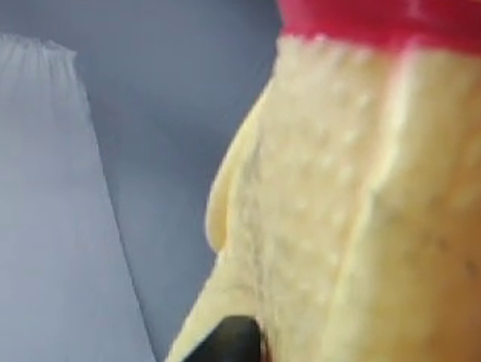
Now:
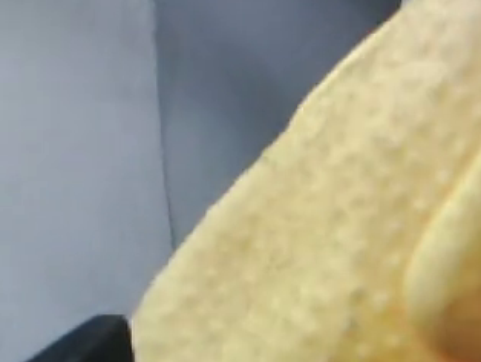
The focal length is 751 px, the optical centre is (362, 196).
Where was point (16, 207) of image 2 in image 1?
out of view
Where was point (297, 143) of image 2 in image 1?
moved
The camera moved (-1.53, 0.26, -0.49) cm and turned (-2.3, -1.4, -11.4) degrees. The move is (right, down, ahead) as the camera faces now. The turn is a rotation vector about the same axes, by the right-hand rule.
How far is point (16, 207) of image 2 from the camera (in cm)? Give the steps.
Same point in image 1: out of view, so can't triangulate
Depth by eye ≈ 55.0 cm
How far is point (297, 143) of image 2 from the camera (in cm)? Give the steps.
Same point in image 1: it moved, so can't triangulate
Depth by eye ≈ 11.2 cm
